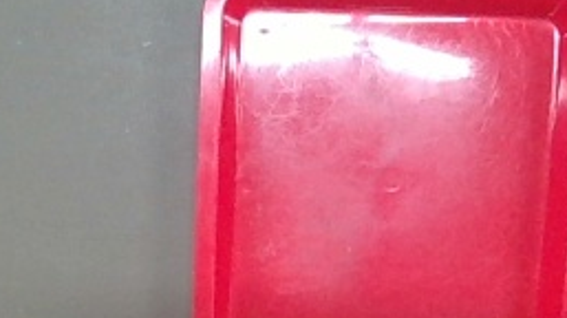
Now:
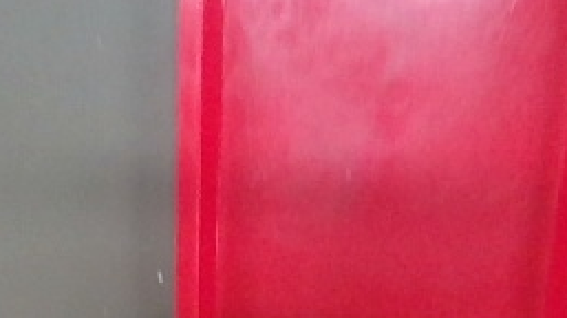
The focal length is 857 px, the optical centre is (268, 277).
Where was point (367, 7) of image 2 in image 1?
[364, 102]
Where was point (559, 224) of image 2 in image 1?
[540, 294]
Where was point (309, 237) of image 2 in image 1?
[314, 306]
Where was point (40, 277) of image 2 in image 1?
out of view
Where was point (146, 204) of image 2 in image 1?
[166, 275]
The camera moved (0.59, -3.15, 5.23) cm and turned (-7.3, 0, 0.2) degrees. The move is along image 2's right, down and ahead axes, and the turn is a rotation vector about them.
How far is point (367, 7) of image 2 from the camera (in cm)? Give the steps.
Same point in image 1: (364, 102)
Lens distortion: small
Without the rotation = (364, 102) rotated by (7.3, 0, -0.2) degrees = (367, -16)
Disparity in y = -16 - 7 = -23 px
Pixels from centre = -16 - 277 = -293 px
Depth = (focal length * move down - pixels from centre * move ahead) / disparity = (857 * (-3.15) - (-293) * 5.23) / (-23) = (-2699.55 - (-1532.39)) / (-23) = -1167.16 / (-23) = 50.7 cm
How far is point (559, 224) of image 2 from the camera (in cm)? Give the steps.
Same point in image 1: (540, 294)
Lens distortion: small
Without the rotation = (540, 294) rotated by (7.3, 0, -0.2) degrees = (541, 183)
Disparity in y = 183 - 224 = -41 px
Pixels from centre = 183 - 277 = -94 px
Depth = (focal length * move down - pixels from centre * move ahead) / disparity = (857 * (-3.15) - (-94) * 5.23) / (-41) = (-2699.55 - (-491.62)) / (-41) = -2207.93 / (-41) = 53.9 cm
